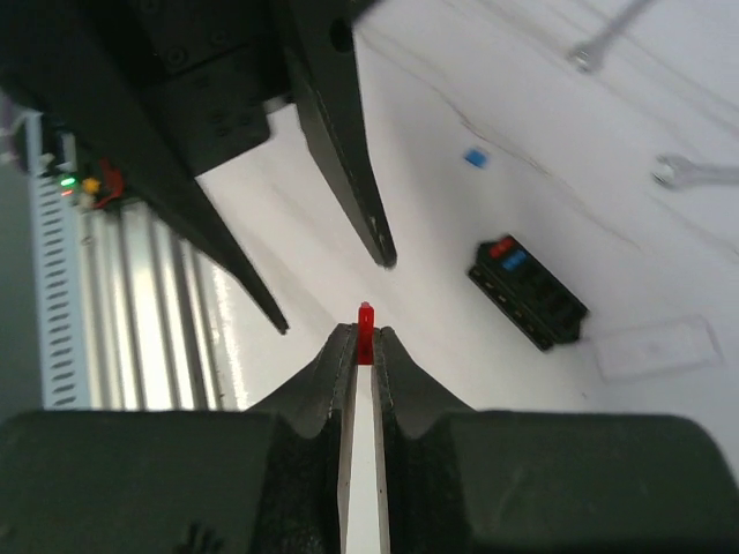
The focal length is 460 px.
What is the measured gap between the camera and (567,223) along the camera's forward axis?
0.399m

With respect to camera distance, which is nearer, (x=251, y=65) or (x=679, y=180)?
(x=251, y=65)

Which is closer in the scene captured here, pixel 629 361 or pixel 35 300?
pixel 629 361

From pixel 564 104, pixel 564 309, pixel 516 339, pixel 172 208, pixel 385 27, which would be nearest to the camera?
pixel 172 208

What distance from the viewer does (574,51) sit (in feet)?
1.470

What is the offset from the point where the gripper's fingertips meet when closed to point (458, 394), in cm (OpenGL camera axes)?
(7.5, -7.4, -21.7)

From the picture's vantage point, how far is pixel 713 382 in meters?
0.353

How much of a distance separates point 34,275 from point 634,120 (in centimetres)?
58.7

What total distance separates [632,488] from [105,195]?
0.496 metres

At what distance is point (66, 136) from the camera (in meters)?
0.464

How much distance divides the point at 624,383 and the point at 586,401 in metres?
0.034

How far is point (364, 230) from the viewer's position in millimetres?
173

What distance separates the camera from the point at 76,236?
435mm

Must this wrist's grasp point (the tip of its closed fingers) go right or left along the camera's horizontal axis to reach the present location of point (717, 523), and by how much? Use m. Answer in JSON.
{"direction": "right", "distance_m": 0.030}

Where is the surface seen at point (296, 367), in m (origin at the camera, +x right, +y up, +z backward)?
(-0.064, -0.074, -0.382)

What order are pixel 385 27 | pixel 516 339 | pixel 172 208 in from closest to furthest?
pixel 172 208, pixel 516 339, pixel 385 27

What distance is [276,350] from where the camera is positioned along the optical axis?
15.26 inches

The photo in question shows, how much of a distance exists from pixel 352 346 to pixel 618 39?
0.487 metres

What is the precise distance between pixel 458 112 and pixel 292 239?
7.99 inches

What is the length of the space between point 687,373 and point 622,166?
0.187m

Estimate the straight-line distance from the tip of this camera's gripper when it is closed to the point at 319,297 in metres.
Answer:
0.253

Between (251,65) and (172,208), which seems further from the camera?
(251,65)

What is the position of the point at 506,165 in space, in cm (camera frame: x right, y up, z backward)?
(12.4, 10.6, -42.0)

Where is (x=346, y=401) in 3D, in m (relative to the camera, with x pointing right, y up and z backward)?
(-0.005, -0.022, -0.084)

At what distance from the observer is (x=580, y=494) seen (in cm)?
3.1

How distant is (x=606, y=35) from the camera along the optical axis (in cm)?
45.1

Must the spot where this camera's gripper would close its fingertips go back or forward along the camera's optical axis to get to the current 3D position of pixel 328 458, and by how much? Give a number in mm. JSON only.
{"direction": "back", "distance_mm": 103}
